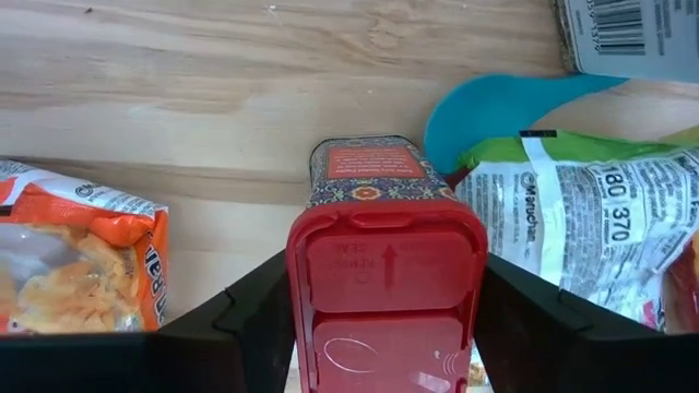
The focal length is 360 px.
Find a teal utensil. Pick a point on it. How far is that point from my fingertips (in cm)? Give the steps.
Where the fingertips would meet: at (384, 261), depth ≈ 11.0 cm
Teal utensil: at (494, 107), depth ≈ 14.2 cm
Ahead = object depth − fingertip depth = 14.2 − 11.0 = 3.2 cm
Right of the fingertips ≈ 4.7 cm
Down from the fingertips ≈ -5.6 cm
Straight-line distance = √(ahead² + right² + down²) = √(3.2² + 4.7² + (-5.6)²) = 8.0 cm
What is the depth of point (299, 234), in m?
0.077
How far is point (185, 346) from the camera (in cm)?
4.2
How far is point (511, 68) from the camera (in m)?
0.144
